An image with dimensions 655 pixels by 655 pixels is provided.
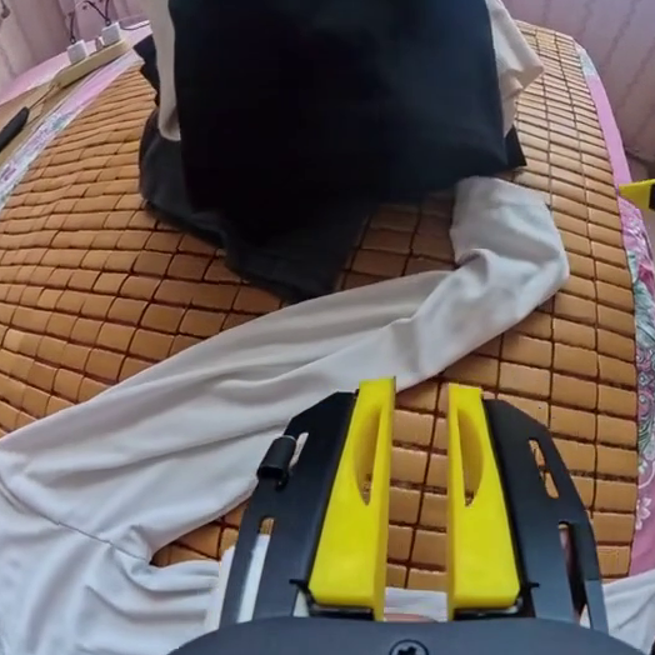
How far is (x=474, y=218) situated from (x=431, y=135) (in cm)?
8.1

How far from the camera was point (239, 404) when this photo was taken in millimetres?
232

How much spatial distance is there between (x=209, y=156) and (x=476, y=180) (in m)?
0.21

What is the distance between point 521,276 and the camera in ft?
0.78

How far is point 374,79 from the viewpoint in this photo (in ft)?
0.64

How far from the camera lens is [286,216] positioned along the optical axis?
264 mm

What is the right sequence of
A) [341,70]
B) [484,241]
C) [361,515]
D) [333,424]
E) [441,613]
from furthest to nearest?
[484,241] > [341,70] > [441,613] > [333,424] > [361,515]

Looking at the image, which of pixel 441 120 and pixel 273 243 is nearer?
pixel 441 120

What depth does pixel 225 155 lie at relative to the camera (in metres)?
0.22

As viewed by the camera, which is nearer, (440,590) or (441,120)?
(440,590)

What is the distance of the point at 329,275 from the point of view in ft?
0.85

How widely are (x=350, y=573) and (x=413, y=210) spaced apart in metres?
0.28

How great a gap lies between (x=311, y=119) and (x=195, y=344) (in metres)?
0.17

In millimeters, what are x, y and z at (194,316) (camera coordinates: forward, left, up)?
(272, 104, 10)

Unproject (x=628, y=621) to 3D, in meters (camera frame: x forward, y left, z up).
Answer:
(0.120, -0.192, -0.199)

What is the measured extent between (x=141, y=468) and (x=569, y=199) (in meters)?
0.43

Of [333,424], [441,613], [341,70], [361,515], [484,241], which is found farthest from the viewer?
[484,241]

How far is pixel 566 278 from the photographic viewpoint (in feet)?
0.78

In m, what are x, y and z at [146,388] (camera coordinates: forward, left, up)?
(0.237, 0.129, -0.038)

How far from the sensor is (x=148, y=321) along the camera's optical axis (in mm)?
278

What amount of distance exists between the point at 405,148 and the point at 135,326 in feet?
0.80

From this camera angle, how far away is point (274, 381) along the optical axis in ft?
0.74

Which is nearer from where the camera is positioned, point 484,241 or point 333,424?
point 333,424
